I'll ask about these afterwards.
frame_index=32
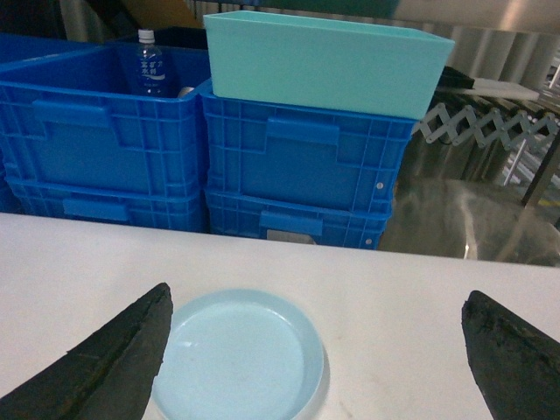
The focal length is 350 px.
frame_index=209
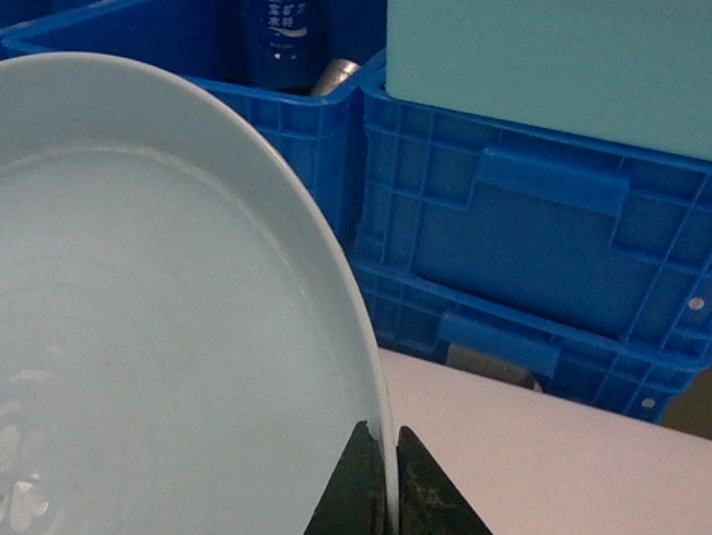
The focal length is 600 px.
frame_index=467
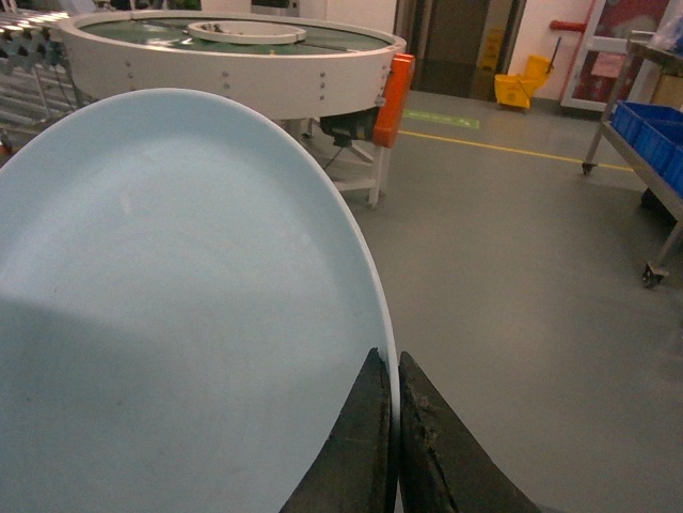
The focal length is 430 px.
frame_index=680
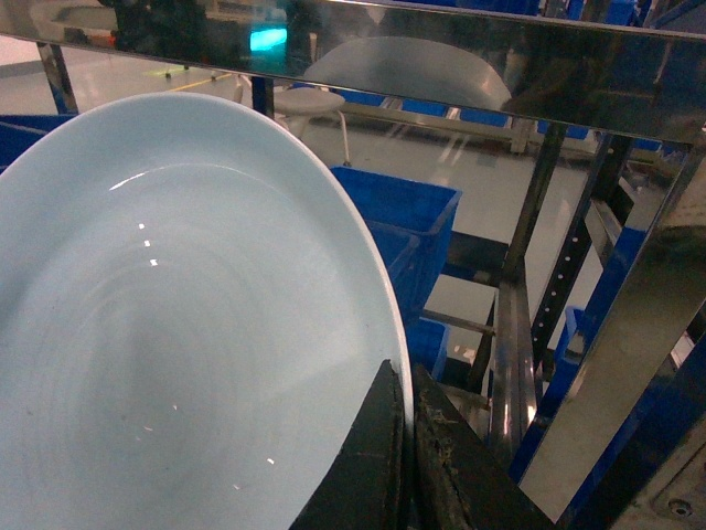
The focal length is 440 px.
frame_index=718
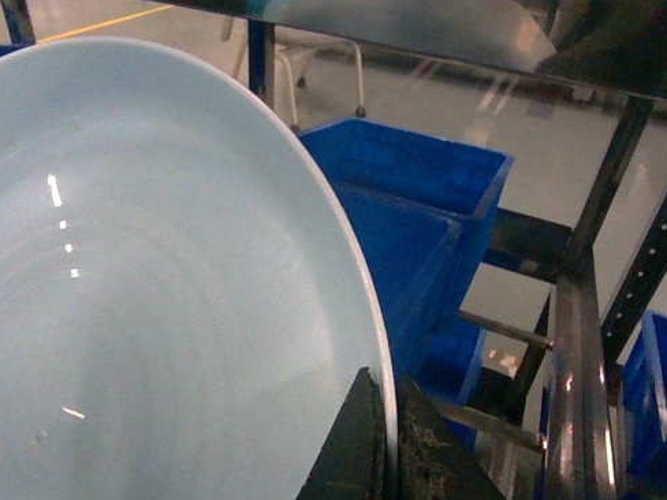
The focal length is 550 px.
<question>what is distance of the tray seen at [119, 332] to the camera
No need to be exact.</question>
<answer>It's roughly 0.13 metres from the lens.</answer>
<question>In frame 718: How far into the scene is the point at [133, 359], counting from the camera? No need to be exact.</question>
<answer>I'd estimate 0.13 metres.</answer>
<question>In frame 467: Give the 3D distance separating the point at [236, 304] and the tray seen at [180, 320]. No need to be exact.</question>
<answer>Just about 0.02 metres.</answer>
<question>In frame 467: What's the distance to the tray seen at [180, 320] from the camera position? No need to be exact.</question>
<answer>Approximately 0.13 metres.</answer>
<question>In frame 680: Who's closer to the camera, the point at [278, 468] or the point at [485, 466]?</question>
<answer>It's the point at [485, 466].</answer>
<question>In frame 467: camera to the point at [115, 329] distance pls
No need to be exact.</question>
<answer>0.14 metres from the camera.</answer>
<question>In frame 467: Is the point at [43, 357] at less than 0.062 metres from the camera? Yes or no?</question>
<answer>no</answer>
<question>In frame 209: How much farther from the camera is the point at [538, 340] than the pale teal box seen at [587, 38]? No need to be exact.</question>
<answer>The point at [538, 340] is farther by 0.13 metres.</answer>
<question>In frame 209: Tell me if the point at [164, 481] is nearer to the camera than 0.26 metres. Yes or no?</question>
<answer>yes</answer>
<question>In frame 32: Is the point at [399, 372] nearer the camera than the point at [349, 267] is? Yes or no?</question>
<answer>yes</answer>
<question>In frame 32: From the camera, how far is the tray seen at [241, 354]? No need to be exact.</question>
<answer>Depth: 0.39 metres.</answer>
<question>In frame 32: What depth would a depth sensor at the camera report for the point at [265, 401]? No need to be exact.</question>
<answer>Approximately 0.35 metres.</answer>
